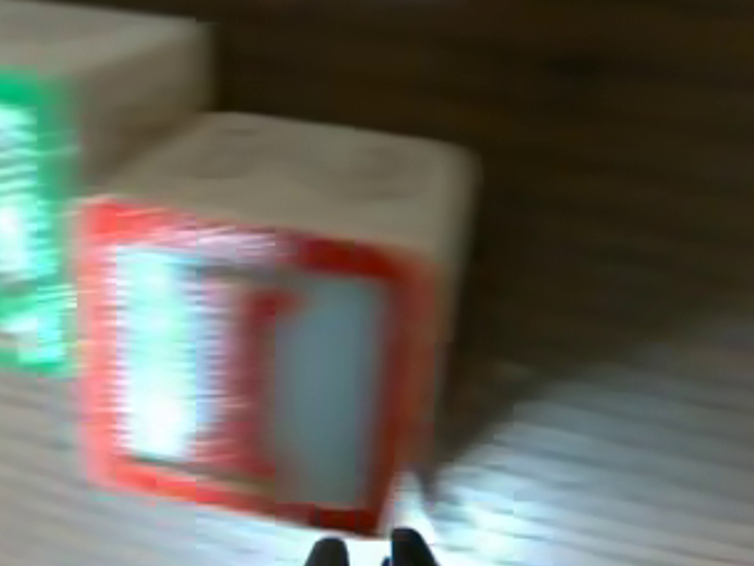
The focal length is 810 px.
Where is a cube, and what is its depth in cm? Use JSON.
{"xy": [269, 249], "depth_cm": 6.2}
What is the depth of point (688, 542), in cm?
10.2
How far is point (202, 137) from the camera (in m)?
0.08
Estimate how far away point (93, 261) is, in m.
0.07
